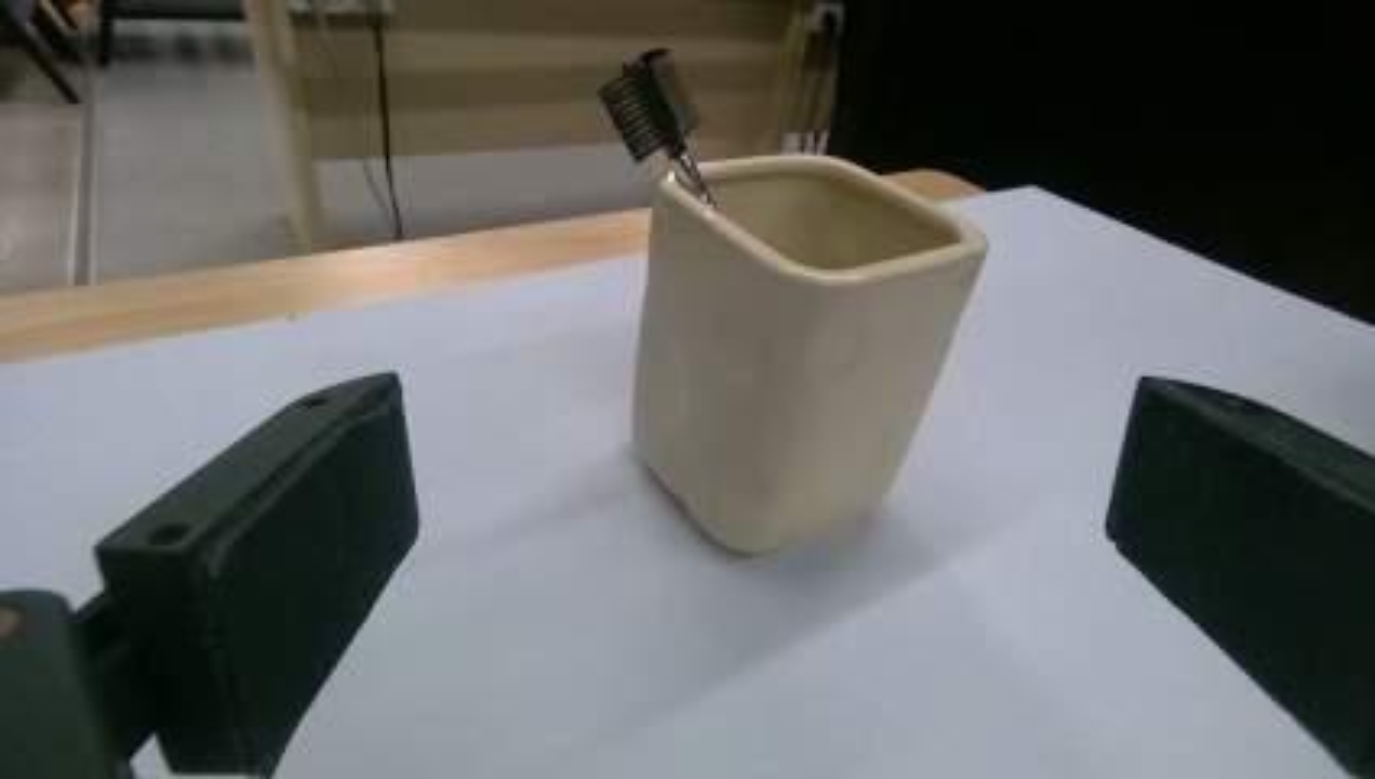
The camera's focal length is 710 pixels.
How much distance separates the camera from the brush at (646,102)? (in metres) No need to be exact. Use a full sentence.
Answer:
The range from the camera to the brush at (646,102) is 0.20 metres.
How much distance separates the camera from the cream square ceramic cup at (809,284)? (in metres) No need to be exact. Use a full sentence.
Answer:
The range from the camera to the cream square ceramic cup at (809,284) is 0.17 metres.
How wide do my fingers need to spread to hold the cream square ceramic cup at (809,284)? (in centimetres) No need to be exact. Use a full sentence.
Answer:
From the image, the width of the cream square ceramic cup at (809,284) is estimated at 10 centimetres.
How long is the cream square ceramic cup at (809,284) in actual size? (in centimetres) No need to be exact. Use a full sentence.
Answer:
The actual length of the cream square ceramic cup at (809,284) is close to 13 centimetres.
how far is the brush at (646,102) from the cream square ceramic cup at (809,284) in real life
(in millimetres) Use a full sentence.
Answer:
The direct distance between the cream square ceramic cup at (809,284) and the brush at (646,102) works out to 76 millimetres.
